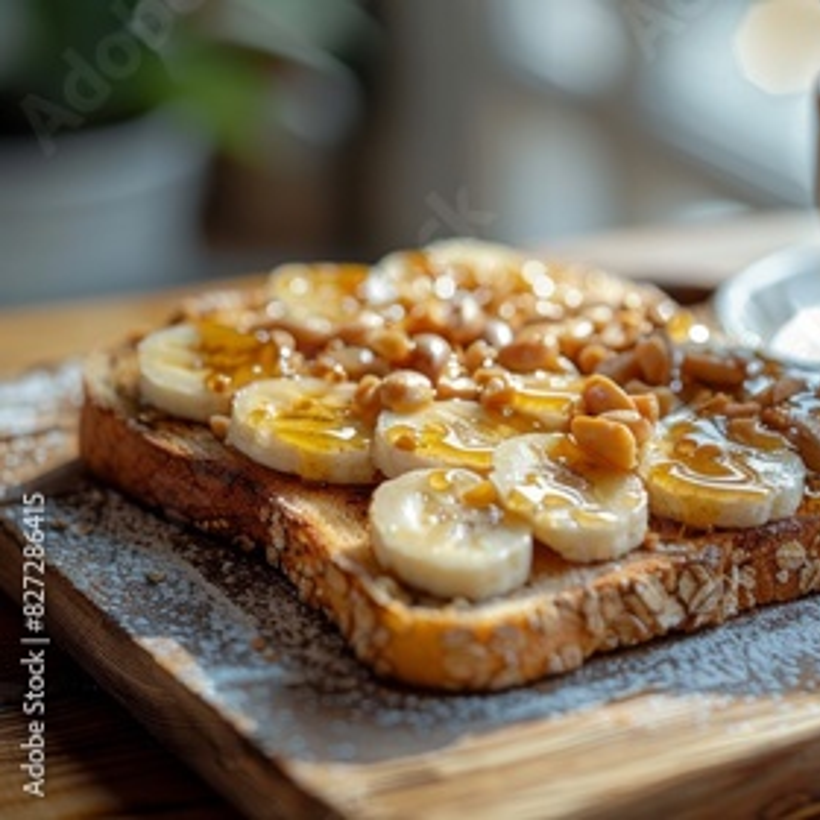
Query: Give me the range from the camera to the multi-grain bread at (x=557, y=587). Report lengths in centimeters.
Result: 46.1 cm
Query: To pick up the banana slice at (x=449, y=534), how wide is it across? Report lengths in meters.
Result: 0.029 m
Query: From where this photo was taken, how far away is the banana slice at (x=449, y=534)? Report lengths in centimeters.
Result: 46.1 cm
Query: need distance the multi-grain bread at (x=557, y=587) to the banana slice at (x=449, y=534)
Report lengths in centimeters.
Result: 2.0 cm
